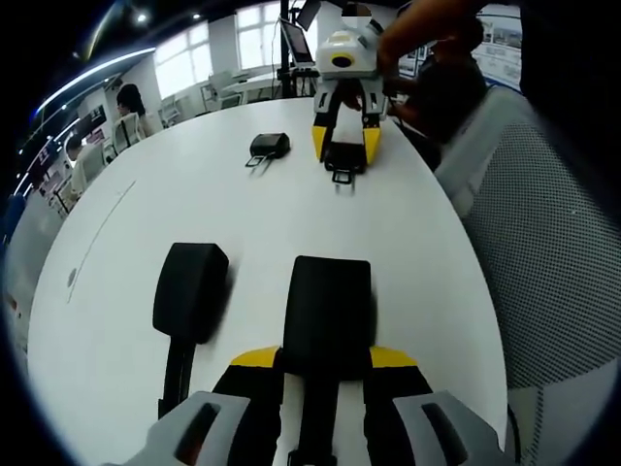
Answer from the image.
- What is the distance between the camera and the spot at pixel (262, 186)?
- Approx. 22.5cm.
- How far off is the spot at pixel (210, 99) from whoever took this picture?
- Approx. 299.1cm.
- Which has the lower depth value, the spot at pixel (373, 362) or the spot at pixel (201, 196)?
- The spot at pixel (373, 362).
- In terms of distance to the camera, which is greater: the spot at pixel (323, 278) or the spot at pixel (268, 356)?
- The spot at pixel (323, 278).
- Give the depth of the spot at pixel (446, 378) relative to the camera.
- Approx. 10.1cm.
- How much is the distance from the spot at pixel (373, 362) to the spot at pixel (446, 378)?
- Approx. 7.4cm.
